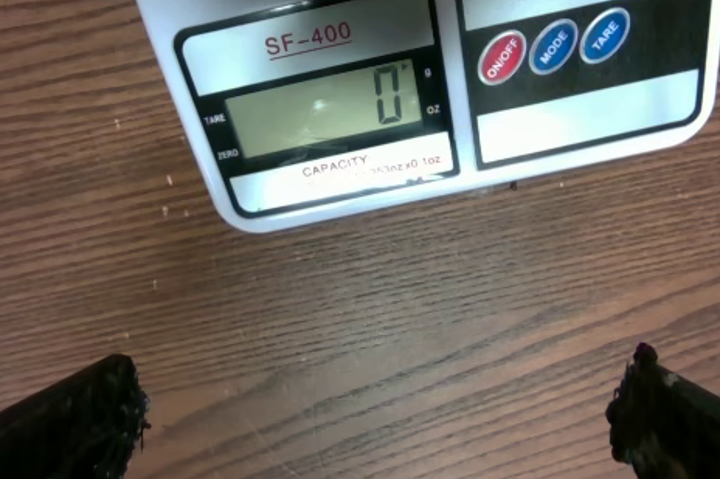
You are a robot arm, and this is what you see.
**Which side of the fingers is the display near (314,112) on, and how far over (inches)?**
0.8 to the left

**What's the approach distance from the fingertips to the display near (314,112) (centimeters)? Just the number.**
6.7

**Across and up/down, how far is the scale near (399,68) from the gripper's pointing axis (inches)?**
0.1 to the right, 1.8 up

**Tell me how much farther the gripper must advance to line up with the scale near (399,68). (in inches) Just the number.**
2.7

